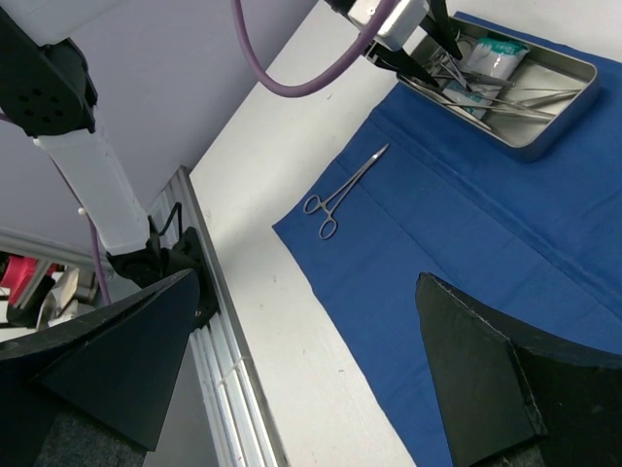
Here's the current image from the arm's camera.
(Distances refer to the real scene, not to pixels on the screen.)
**Question:** Could you work out the distance between pixel (5, 325) and pixel (217, 130)?
**Answer:** 1.288 m.

**Question:** Work out whether pixel (602, 197) or pixel (5, 325) is the more distant one.
**Answer:** Pixel (5, 325).

**Question:** How much more remote from the camera is pixel (272, 338) than pixel (25, 16)?
**Answer:** 0.181 m.

**Question:** Distance of pixel (51, 29) from the lens?
**Answer:** 0.319 m.

**Question:** Depth reading at pixel (149, 369)?
**Answer:** 0.108 m.

**Question:** In this picture, how far from the camera is pixel (217, 130)?
**Answer:** 0.816 m.

**Question:** distance between pixel (602, 197) and pixel (51, 29)?
**Answer:** 0.473 m.

